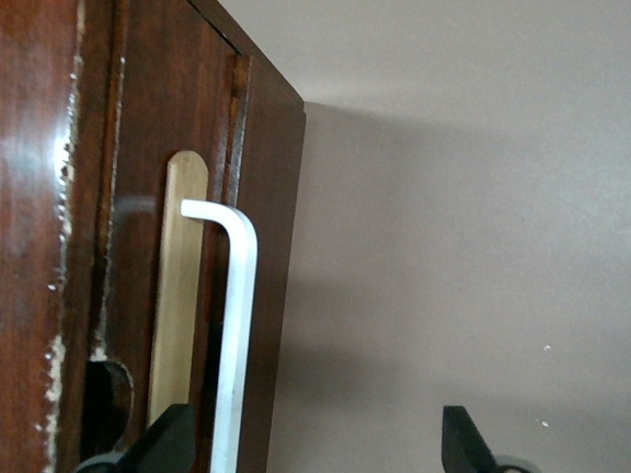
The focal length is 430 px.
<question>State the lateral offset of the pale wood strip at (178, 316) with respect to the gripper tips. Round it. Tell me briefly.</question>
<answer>Maybe 6 centimetres left.</answer>
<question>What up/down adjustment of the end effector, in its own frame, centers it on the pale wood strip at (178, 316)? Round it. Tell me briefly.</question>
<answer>Just 4 centimetres up.</answer>
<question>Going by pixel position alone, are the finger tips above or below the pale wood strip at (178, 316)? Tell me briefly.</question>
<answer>The finger tips appear below the pale wood strip at (178, 316) in the 2D image.</answer>
